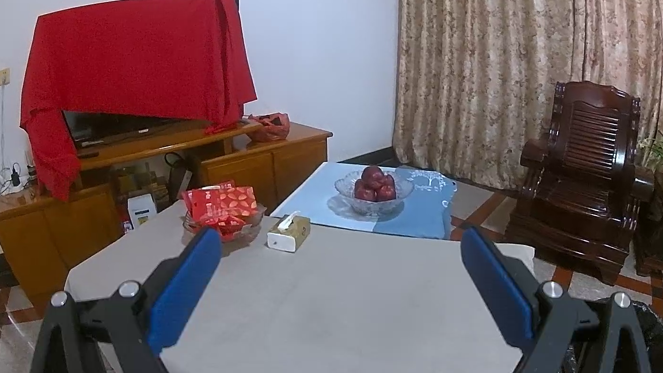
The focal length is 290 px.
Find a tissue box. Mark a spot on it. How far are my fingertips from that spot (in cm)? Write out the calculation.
Where the fingertips would meet: pixel (341, 224), depth: about 13.1 cm
Tissue box: pixel (289, 233), depth: about 77.7 cm
Ahead = object depth - fingertip depth = 77.7 - 13.1 = 64.6 cm
Right of the fingertips: about -14.7 cm
Down from the fingertips: about 20.1 cm
Total distance = sqrt(ahead^2 + right^2 + down^2) = sqrt(64.6^2 + (-14.7)^2 + 20.1^2) = 69.2 cm
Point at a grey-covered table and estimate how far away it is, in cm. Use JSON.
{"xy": [340, 312], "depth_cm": 56.8}
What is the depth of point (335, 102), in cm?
242.2
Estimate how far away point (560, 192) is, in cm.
136.2
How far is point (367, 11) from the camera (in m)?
2.46
